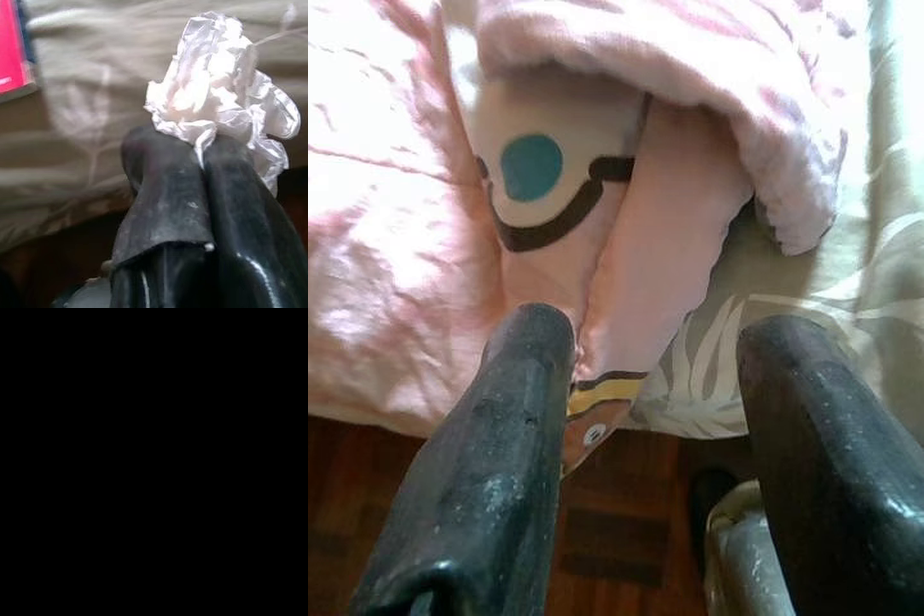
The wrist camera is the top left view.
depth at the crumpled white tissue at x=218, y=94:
9.2 centimetres
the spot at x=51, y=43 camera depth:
23.5 centimetres
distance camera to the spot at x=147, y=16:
23.8 centimetres
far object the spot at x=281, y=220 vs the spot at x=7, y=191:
the spot at x=7, y=191
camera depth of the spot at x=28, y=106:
22.6 centimetres
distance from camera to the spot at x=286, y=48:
22.9 centimetres
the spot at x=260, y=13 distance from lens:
23.4 centimetres
